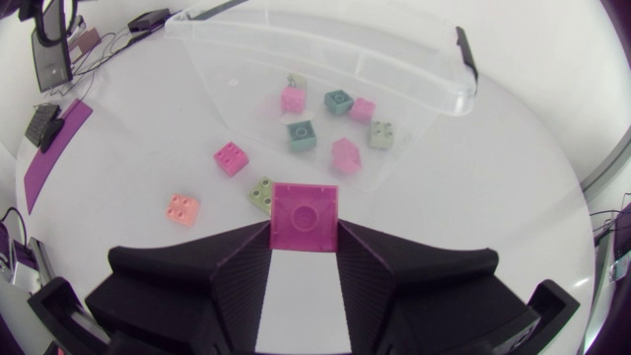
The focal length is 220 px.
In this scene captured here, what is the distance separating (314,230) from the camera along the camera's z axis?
99mm

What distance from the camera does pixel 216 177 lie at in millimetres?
268

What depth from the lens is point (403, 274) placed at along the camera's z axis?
0.039 meters

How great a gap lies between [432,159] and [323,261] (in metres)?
0.208

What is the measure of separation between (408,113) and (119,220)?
1.175 ft

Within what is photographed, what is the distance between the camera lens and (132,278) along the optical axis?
3.7 cm

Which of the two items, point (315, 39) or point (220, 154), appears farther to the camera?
point (220, 154)

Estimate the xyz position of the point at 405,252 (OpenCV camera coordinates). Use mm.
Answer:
(27, 23, 53)

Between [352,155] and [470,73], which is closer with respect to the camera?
[470,73]

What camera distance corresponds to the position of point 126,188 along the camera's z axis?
0.833ft

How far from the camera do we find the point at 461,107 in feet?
0.328

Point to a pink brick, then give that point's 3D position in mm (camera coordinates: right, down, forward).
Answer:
[305, 216], at (-1, 23, 100)

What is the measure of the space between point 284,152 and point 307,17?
1.672ft

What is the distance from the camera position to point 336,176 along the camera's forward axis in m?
0.264

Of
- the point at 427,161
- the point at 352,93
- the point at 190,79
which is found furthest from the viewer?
the point at 190,79

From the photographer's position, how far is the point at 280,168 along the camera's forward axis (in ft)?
0.907

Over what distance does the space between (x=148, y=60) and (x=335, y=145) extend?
0.608 metres

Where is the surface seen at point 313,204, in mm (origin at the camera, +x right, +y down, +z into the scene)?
(3, 18, 101)
